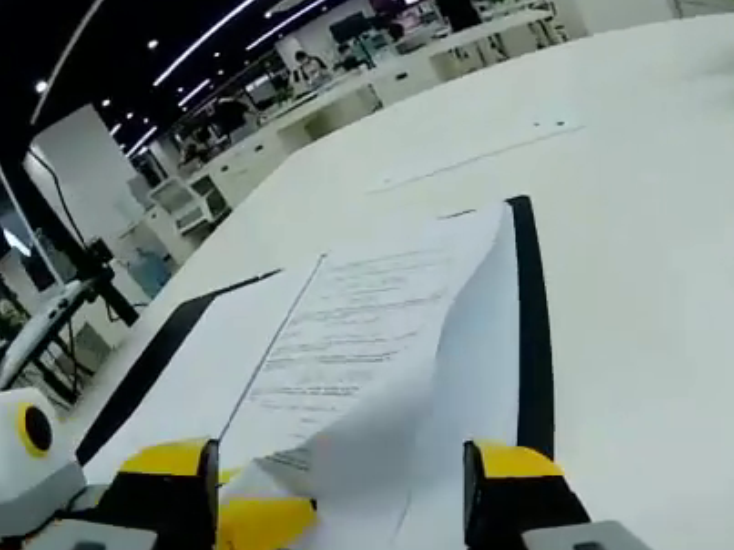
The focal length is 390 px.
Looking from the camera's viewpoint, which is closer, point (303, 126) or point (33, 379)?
point (33, 379)

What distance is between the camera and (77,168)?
11.712ft

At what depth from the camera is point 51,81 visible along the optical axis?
8.443 feet

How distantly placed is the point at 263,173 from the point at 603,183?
2657mm

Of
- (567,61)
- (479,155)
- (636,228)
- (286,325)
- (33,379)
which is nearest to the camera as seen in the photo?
(636,228)

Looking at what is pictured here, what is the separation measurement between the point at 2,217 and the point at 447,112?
846mm

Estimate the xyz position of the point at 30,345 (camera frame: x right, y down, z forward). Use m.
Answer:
(-0.483, 0.101, 0.390)

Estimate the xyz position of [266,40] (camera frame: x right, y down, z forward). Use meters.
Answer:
(-1.520, -3.778, 5.205)

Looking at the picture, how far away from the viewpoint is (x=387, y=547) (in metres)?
0.123

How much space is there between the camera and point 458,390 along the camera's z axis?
173 millimetres

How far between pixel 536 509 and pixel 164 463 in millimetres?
92

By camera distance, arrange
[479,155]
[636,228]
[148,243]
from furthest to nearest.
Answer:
[148,243] → [479,155] → [636,228]

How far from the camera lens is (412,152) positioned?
536 mm

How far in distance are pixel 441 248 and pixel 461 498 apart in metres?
0.184

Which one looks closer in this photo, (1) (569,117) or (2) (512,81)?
(1) (569,117)

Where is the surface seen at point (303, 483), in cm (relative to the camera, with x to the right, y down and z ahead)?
(-3.0, 10.3, 16.8)

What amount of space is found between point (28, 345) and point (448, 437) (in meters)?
0.574

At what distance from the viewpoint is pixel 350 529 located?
13.6 cm

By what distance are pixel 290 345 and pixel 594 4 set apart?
267.0 centimetres

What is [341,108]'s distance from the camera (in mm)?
3590

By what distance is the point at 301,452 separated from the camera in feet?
0.607

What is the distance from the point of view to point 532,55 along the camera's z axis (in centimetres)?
74.3
